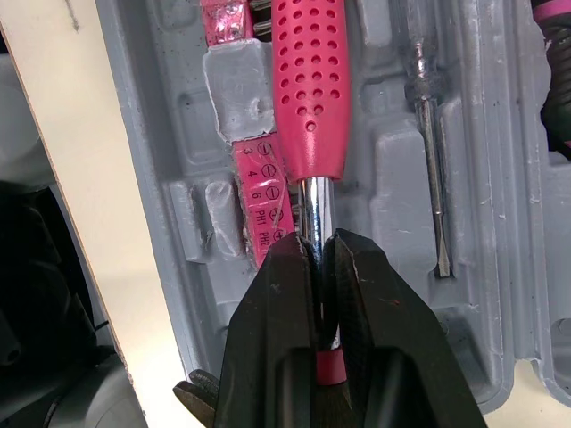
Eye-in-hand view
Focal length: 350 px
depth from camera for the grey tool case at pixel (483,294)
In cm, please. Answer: 11.7 cm
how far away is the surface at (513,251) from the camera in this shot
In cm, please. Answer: 11.1 cm
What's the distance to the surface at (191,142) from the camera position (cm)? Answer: 13.0 cm
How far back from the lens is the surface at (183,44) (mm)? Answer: 125 mm
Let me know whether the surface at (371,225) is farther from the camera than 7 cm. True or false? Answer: true
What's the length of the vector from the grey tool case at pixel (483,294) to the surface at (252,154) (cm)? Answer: 9.1 cm
